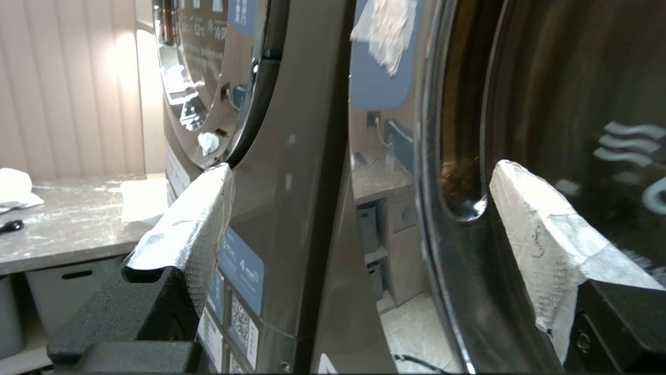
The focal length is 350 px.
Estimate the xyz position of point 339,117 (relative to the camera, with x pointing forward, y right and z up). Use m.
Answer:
(0.357, 0.006, 0.071)

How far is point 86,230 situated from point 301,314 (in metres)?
0.921

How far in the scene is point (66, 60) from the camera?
1.168 meters

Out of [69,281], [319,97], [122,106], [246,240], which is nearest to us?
[319,97]

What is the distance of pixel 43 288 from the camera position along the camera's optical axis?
106.8cm

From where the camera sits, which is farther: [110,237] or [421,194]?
[110,237]

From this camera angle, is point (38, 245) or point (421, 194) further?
point (38, 245)

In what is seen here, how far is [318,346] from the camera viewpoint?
1.151 ft

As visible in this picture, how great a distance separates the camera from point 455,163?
0.156m

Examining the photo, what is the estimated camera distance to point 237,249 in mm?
505

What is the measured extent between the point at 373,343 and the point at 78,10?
1395mm

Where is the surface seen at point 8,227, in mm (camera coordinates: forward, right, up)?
(991, -911, -113)

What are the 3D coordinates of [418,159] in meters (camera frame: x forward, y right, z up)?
(0.154, 0.037, 0.012)

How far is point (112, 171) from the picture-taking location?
1.376m

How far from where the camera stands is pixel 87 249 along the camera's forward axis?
98.4 centimetres

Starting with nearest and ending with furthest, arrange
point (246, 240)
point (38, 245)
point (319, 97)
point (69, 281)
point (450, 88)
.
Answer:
point (450, 88) < point (319, 97) < point (246, 240) < point (38, 245) < point (69, 281)

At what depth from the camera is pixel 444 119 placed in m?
0.151

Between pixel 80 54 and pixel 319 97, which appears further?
pixel 80 54

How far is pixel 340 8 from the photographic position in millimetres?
321

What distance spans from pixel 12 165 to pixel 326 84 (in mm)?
1387

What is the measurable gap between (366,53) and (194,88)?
0.527m

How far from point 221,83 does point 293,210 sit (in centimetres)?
19.6

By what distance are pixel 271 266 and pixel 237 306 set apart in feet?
0.545
